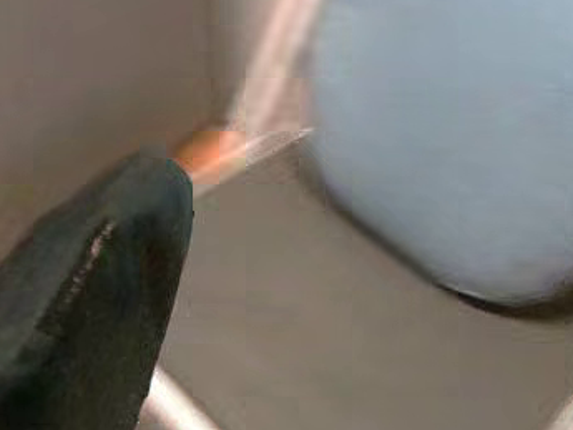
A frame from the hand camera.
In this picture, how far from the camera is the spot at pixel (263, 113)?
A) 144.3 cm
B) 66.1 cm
B)
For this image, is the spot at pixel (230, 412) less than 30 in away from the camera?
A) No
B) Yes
B)
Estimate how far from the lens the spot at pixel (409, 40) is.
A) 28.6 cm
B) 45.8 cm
B)
